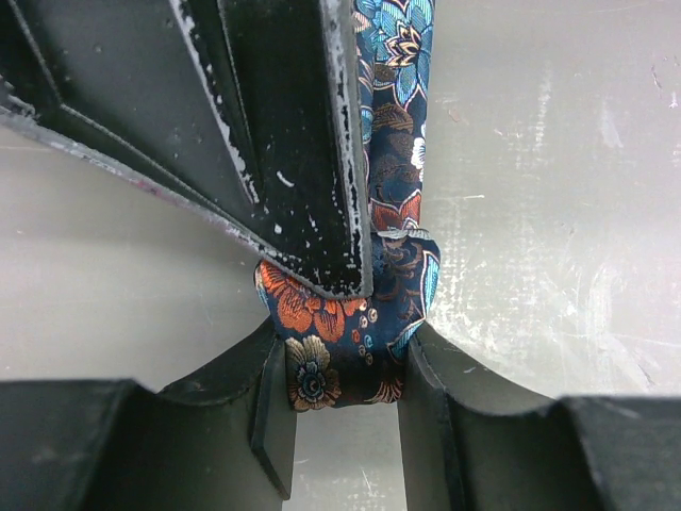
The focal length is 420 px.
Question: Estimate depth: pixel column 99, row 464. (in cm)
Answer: The depth is 3.5 cm.

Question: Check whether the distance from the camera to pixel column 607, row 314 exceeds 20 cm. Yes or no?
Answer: No

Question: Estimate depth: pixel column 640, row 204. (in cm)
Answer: It's 14.5 cm away.

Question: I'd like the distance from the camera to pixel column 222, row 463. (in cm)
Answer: That's 6.0 cm.

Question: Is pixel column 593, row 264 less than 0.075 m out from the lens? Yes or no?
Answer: No

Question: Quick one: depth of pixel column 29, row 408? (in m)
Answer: Roughly 0.033 m from the viewpoint.

